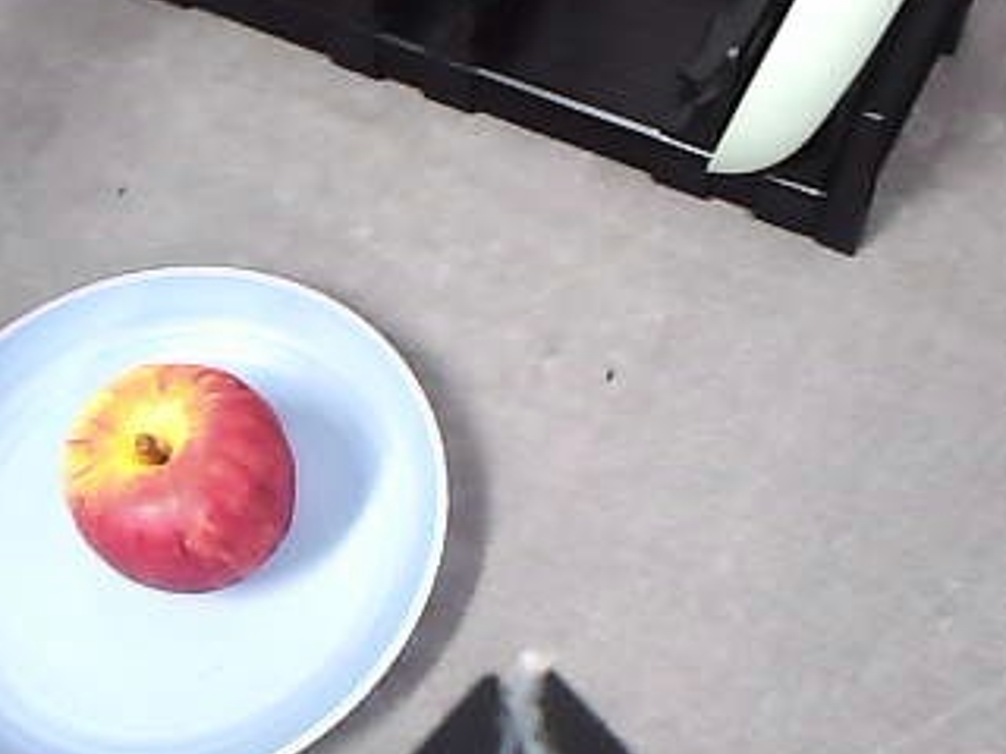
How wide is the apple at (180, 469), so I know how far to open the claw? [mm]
70
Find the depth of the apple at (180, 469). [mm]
434
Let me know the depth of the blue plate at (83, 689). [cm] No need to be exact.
47
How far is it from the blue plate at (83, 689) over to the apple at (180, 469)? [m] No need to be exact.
0.09
